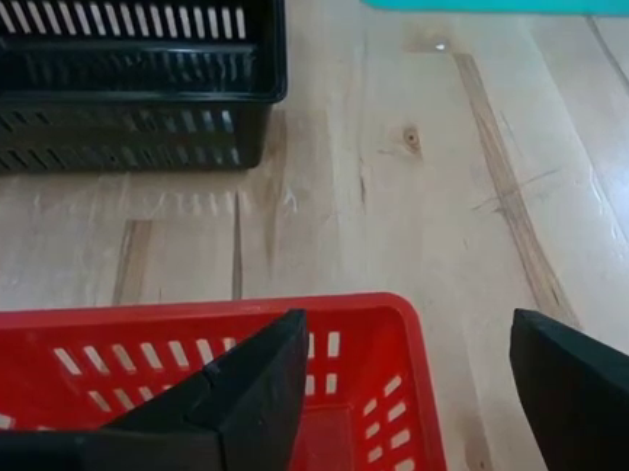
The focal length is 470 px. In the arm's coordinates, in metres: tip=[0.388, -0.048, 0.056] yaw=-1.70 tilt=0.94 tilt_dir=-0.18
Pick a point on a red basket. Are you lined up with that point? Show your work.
Red basket: at (48, 369)
Going straight down, the gripper lands at: (410, 353)
Gap right in the picture ≈ -0.095 m
Gap up in the picture ≈ -0.002 m
Picture right, in the arm's axes = (cos(yaw), sin(yaw)) = (cos(-1.70), sin(-1.70)) = (-0.129, -0.992)
Picture up, in the arm's axes = (-sin(yaw), cos(yaw)) = (0.992, -0.129)
Move = gap right * picture right + gap up * picture up = -0.095 * (-0.129, -0.992) + (-0.002) * (0.992, -0.129) = (0.010, 0.094) m
New position = tip + move = (0.388, -0.048) + (0.010, 0.094) = (0.398, 0.046) m
Distance to move = sqrt(0.010^2 + 0.094^2) = 0.095 m
Lined up (within 0.02 m)? 0.095 >= 0.02, so no
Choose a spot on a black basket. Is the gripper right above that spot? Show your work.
Black basket: at (64, 47)
Going straight down, the gripper lands at: (410, 353)
Gap right in the picture ≈ -0.165 m
Gap up in the picture ≈ 0.172 m
Picture right, in the arm's axes = (cos(yaw), sin(yaw)) = (cos(-1.70), sin(-1.70)) = (-0.129, -0.992)
Picture up, in the arm's axes = (-sin(yaw), cos(yaw)) = (0.992, -0.129)
Move = gap right * picture right + gap up * picture up = -0.165 * (-0.129, -0.992) + 0.172 * (0.992, -0.129) = (0.192, 0.141) m
New position = tip + move = (0.388, -0.048) + (0.192, 0.141) = (0.580, 0.093) m
Distance to move = sqrt(0.192^2 + 0.141^2) = 0.238 m
Lined up (within 0.02 m)? 0.238 >= 0.02, so no
